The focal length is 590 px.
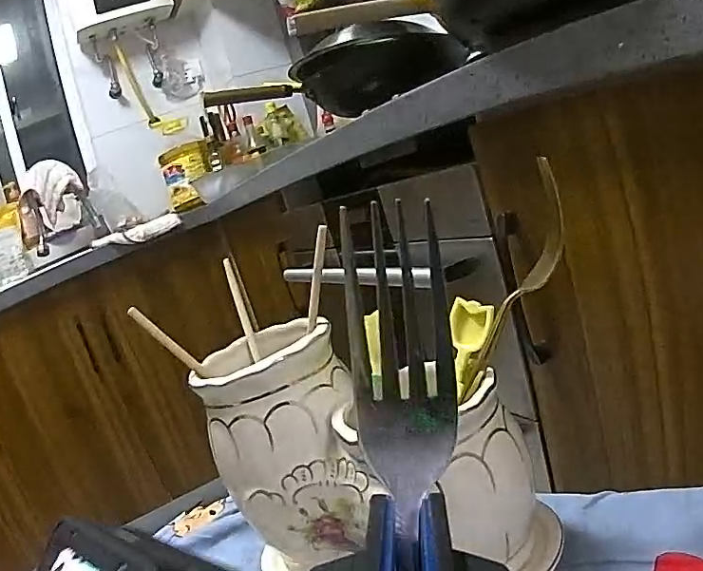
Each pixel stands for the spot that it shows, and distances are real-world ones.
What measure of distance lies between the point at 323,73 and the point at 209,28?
97.6 cm

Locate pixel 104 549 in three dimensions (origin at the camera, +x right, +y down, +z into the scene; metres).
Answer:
(-0.066, 0.066, 0.132)

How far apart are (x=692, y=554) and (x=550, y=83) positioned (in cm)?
32.9

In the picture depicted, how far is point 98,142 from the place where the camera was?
1.865m

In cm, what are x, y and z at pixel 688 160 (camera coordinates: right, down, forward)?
(22.2, -9.2, 34.2)

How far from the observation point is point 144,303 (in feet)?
4.676

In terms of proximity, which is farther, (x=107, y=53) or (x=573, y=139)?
(x=107, y=53)

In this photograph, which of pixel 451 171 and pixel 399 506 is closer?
pixel 399 506

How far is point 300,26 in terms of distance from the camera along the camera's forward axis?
72.2 cm

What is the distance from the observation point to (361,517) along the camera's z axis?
0.841 feet

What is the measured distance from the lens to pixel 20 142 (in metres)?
1.858

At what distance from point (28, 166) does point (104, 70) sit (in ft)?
1.418

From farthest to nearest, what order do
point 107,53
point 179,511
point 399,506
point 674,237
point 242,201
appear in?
1. point 107,53
2. point 179,511
3. point 242,201
4. point 674,237
5. point 399,506

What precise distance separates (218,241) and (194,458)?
57.9 centimetres

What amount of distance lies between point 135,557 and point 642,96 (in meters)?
0.398

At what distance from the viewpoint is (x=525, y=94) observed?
423mm

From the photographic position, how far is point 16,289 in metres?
1.277

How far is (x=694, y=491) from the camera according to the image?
0.285m

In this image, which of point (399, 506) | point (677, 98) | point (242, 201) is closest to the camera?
point (399, 506)

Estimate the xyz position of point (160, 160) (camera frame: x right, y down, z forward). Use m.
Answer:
(-0.625, -0.422, 1.821)

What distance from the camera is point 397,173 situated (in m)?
0.753

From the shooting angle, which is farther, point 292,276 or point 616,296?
point 292,276

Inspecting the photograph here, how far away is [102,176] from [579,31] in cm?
175.2
